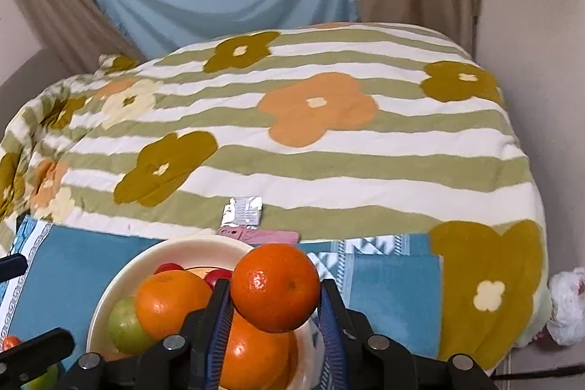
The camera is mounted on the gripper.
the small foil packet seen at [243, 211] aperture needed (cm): 7.1
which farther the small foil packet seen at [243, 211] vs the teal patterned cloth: small foil packet
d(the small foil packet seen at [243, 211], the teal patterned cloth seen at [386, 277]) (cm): 35.1
